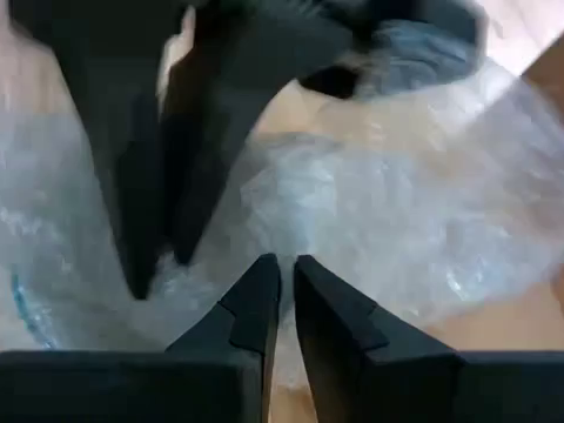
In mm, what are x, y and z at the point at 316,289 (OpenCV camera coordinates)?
(7, 17, 83)

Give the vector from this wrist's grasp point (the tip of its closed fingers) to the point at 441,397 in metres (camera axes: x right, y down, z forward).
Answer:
(0.012, -0.001, -0.071)

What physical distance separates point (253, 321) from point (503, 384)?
1.62 inches

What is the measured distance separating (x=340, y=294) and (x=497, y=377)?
1.80 inches

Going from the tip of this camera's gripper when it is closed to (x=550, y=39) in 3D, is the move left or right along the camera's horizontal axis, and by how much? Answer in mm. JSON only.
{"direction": "right", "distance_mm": 231}

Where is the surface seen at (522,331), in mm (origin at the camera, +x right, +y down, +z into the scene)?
(138, 69, 226)

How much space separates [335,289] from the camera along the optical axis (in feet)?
0.271

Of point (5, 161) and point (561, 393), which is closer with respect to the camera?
point (561, 393)

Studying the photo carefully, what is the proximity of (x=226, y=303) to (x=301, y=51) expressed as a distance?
0.057m

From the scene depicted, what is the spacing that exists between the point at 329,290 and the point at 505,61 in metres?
0.325

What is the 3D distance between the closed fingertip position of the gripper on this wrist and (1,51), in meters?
0.220

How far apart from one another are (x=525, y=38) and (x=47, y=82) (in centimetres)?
37.4

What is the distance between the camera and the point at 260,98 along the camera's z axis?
0.283 ft

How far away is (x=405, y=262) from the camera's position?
0.168 meters

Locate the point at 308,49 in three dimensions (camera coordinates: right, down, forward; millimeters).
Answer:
(6, -36, 86)

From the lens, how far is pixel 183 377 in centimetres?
3.3

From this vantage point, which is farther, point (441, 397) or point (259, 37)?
point (259, 37)

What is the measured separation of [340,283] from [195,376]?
0.057 m

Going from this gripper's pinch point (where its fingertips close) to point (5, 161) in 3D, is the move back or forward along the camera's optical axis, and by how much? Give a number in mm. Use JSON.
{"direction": "forward", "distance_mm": 55}

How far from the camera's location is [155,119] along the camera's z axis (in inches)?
3.28

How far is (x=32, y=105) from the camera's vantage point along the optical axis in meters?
0.190

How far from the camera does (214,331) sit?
64 millimetres

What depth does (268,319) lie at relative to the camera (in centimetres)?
7.1

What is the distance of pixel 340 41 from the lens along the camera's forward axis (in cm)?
8.9

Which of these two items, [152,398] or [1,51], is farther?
[1,51]

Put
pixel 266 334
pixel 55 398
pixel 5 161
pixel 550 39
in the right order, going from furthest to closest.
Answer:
pixel 550 39, pixel 5 161, pixel 266 334, pixel 55 398

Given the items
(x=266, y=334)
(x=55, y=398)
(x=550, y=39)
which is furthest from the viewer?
(x=550, y=39)
